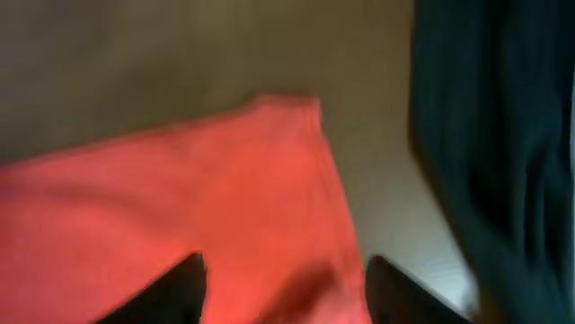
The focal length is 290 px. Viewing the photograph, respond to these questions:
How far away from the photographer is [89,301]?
10.52 inches

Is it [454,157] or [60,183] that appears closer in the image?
[454,157]

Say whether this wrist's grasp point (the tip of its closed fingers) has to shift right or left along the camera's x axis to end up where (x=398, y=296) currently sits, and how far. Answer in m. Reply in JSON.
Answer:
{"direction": "right", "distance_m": 0.027}

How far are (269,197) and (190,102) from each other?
11.1cm

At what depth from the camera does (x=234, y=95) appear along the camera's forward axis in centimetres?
25.8

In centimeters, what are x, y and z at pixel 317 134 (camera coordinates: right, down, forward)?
(2.8, -2.3, 25.1)

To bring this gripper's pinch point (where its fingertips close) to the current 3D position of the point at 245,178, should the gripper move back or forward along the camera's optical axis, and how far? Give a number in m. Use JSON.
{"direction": "forward", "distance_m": 0.161}

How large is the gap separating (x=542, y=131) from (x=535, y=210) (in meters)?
0.060

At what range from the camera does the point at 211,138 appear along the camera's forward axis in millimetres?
259

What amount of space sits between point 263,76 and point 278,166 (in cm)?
8.1

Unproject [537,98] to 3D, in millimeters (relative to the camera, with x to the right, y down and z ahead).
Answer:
(190, -47, 216)

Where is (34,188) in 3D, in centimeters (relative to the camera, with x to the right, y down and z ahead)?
(-23.7, 2.6, 27.3)

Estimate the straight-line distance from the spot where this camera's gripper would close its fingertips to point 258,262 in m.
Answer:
0.170

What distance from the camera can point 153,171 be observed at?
10.36 inches

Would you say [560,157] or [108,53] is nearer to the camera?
[560,157]

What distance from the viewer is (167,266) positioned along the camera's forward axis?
0.858 feet

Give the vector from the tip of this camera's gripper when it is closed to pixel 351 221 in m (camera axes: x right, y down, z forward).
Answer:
(0.057, 0.017, 0.153)

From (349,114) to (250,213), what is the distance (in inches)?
4.76

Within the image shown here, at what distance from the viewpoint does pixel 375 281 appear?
8.5 cm

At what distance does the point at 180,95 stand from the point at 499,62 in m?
0.264

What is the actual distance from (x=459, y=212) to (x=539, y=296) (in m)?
0.079

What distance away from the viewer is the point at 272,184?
25.4 cm

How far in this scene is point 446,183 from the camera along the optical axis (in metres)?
0.238

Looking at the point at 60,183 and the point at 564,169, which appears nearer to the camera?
the point at 564,169

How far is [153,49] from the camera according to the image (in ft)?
0.866
